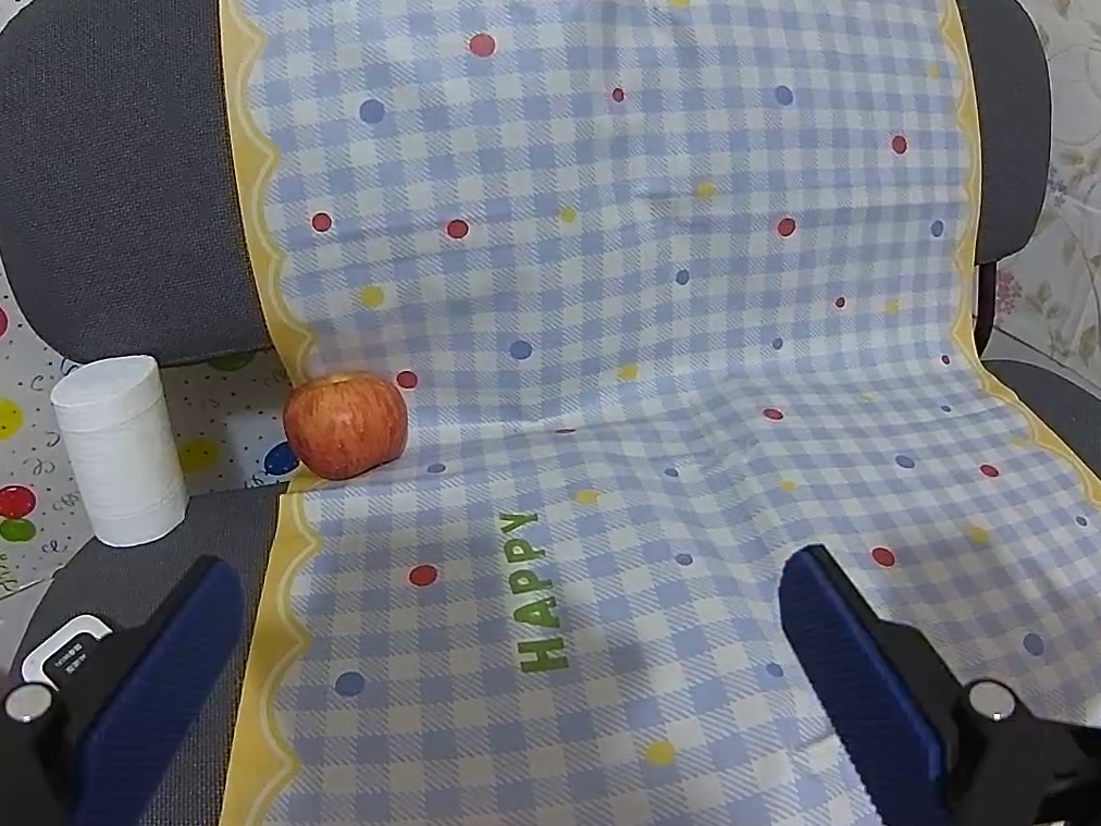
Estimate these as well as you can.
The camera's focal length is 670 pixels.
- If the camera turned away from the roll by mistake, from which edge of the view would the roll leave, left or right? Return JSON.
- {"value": "left"}
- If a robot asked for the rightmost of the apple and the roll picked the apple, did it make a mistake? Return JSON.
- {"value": "no"}
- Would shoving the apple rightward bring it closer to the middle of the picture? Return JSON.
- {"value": "yes"}
